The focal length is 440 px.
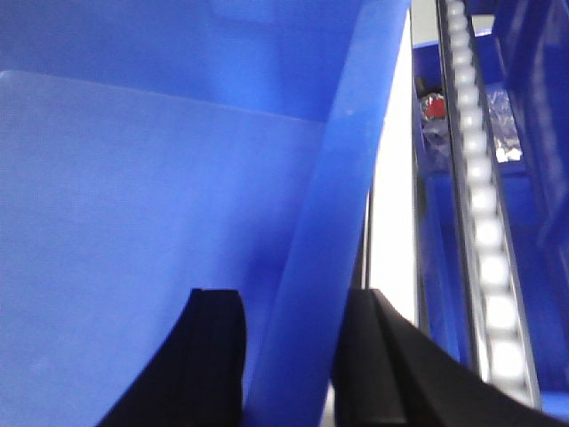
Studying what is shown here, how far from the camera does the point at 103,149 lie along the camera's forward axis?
0.31 meters

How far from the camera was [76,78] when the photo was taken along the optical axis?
337 millimetres

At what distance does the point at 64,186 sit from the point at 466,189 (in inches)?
13.11

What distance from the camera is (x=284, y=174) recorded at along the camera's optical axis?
0.30 m

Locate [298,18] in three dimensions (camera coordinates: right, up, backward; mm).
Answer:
(8, 94, -231)

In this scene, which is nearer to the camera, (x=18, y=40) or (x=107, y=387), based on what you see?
(x=107, y=387)

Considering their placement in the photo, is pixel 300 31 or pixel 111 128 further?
pixel 111 128

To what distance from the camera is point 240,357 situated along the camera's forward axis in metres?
0.10

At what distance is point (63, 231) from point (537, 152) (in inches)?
16.67

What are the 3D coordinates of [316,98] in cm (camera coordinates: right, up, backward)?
(2.1, 6.7, -29.0)

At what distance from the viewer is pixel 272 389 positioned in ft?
0.29

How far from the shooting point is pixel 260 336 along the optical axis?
25.2 centimetres

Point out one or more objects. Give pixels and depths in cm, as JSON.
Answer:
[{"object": "blue bin", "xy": [134, 178], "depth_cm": 30.0}]

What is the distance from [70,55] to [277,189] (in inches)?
6.90

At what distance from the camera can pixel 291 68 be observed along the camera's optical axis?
26.7cm

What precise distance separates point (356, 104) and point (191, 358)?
85 mm

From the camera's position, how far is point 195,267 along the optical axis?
270mm

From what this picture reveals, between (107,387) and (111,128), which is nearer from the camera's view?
(107,387)
